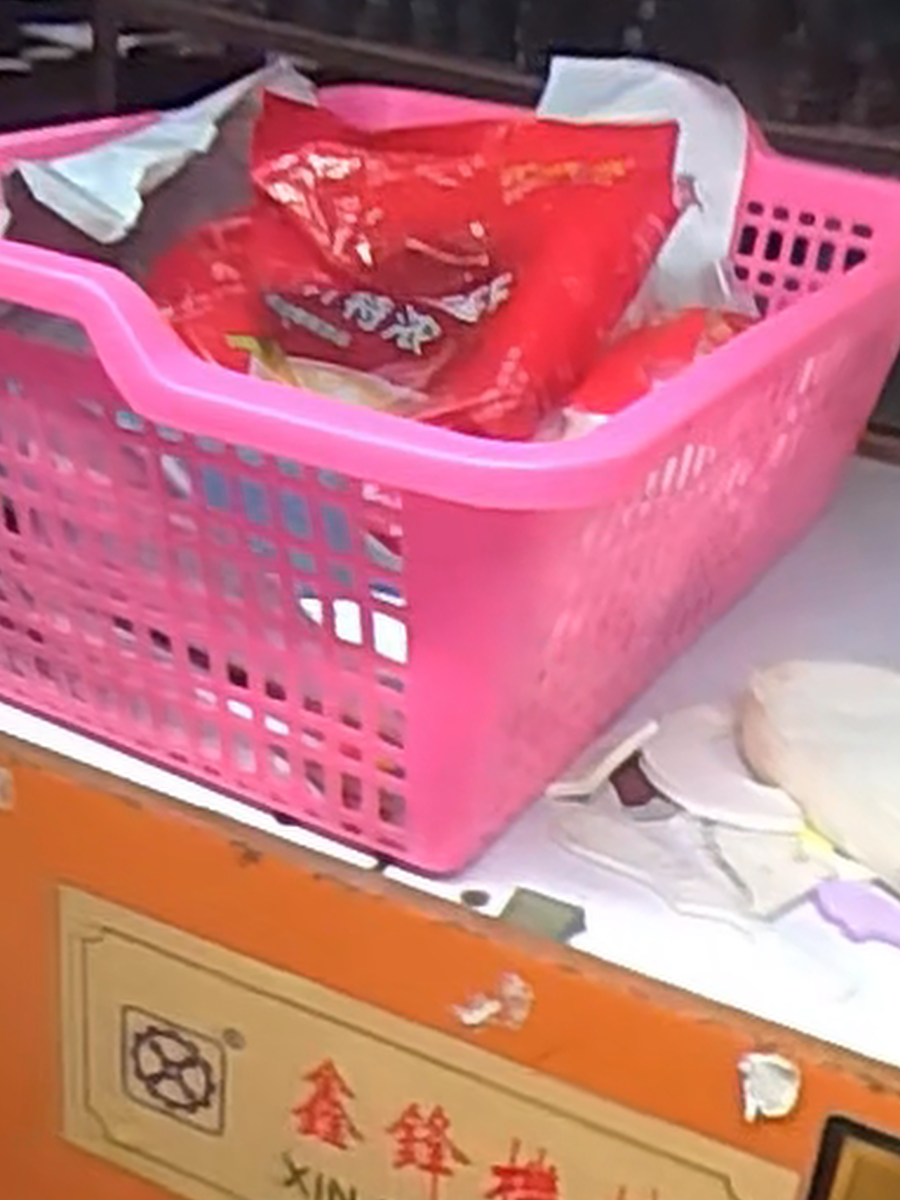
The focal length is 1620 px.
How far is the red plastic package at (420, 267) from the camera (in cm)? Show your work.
Edge pixels: (152, 301), (652, 334)
Real span ≈ 23.1 cm
Span in pixels = √((652 − 152)² + (334 − 301)²) = 501 px
Distance from the camera = focal length × real span / span in pixels = 1620 × 23.1 / 501 = 74.7 cm
